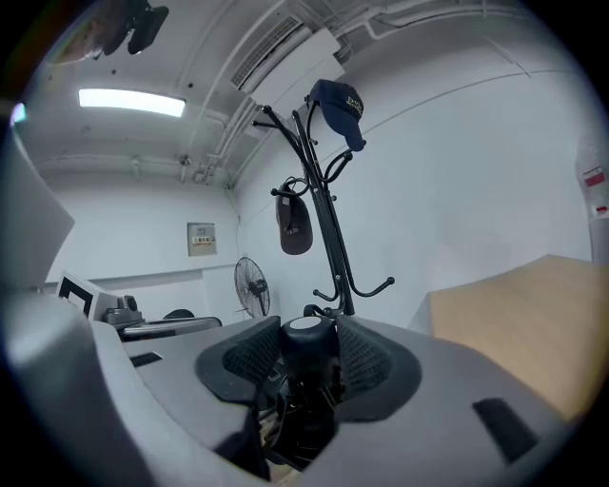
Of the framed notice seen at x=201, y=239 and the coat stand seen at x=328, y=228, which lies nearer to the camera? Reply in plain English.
The coat stand is nearer.
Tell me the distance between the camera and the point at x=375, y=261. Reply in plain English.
1.10 metres, roughly.
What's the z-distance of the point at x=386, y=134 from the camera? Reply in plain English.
About 0.95 metres.
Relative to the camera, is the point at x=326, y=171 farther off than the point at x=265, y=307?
No.
